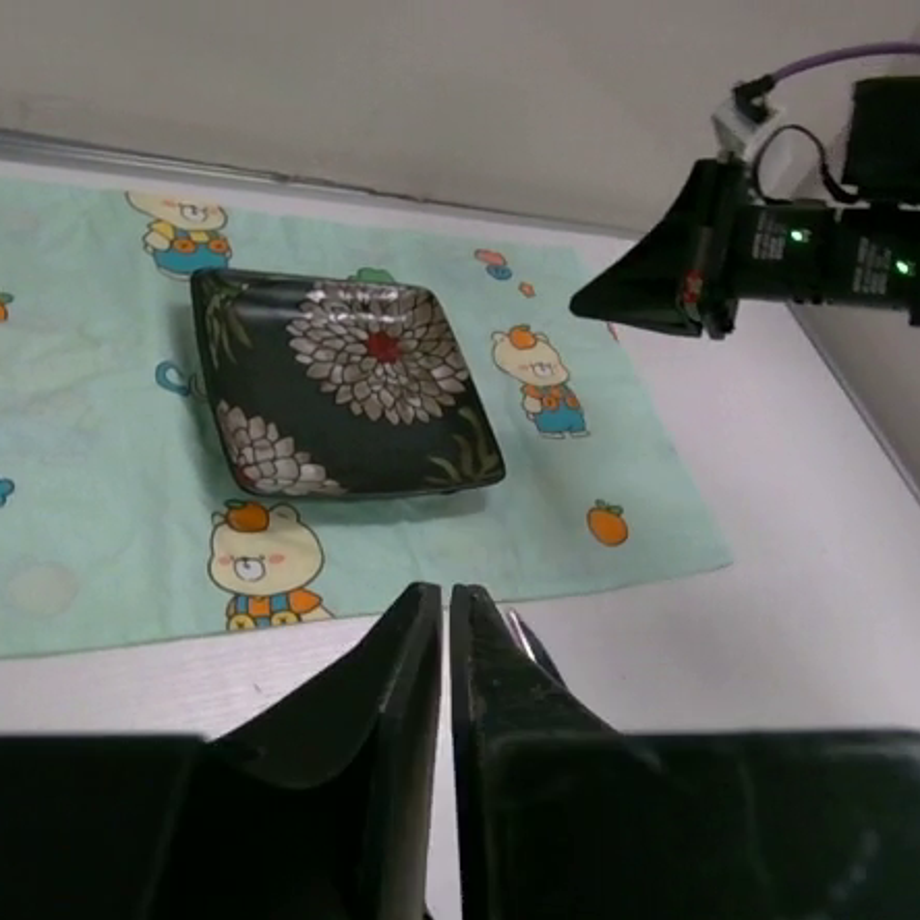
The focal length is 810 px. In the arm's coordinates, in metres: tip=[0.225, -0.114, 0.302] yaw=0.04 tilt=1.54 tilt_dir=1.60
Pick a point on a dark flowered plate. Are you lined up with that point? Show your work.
Dark flowered plate: pixel (340, 394)
Spot straight below the gripper: (209, 909)
Error right in the picture: about 0.025 m
Error up in the picture: about 0.328 m
Picture right, in the arm's axes = (cos(yaw), sin(yaw)) = (cos(0.04), sin(0.04)) = (0.999, 0.040)
Picture up, in the arm's axes = (-sin(yaw), cos(yaw)) = (-0.040, 0.999)
Move = error right * picture right + error up * picture up = 0.025 * (0.999, 0.040) + 0.328 * (-0.040, 0.999) = (0.012, 0.329) m
Target = tip + move = (0.225, -0.114) + (0.012, 0.329) = (0.237, 0.215) m
Length of the move = sqrt(0.012^2 + 0.329^2) = 0.329 m
Lined up (within 0.02 m)? 0.329 >= 0.02, so no
